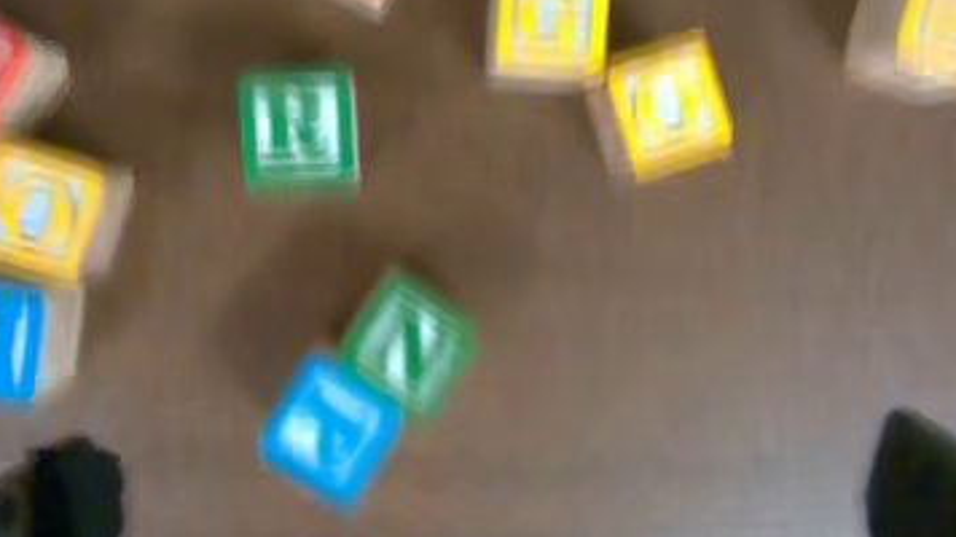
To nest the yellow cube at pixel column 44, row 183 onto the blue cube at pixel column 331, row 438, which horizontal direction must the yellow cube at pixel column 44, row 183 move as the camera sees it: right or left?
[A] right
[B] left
[A]
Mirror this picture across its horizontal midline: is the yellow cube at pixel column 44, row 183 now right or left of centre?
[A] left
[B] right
[A]
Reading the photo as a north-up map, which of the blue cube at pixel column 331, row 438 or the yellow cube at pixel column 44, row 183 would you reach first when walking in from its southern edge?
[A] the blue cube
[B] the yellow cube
[A]
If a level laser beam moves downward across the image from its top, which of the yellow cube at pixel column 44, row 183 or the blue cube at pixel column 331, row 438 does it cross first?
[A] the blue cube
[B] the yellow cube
[B]
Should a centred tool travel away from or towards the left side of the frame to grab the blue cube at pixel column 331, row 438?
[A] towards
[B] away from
[A]
